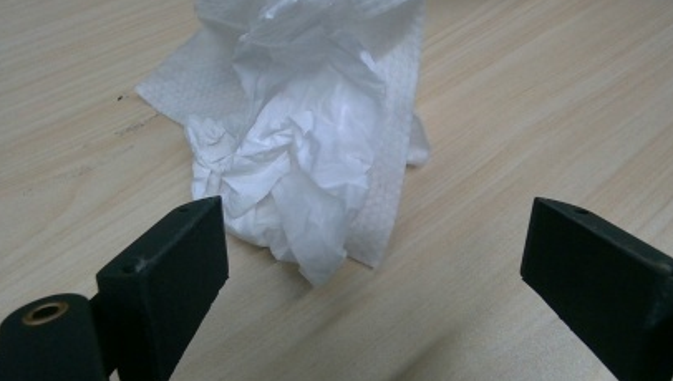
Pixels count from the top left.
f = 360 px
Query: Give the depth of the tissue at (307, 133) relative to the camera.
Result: Approximately 13.5 centimeters.
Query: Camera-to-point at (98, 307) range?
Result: Approximately 6.2 centimeters.
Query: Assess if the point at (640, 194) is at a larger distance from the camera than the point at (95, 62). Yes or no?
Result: No.
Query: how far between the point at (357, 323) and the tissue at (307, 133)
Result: Approximately 7.2 centimeters.
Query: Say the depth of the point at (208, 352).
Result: Approximately 12.7 centimeters.
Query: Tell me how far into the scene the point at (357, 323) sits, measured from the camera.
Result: Approximately 13.0 centimeters.
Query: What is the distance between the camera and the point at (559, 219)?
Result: Approximately 8.3 centimeters.
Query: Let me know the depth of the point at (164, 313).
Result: Approximately 6.7 centimeters.
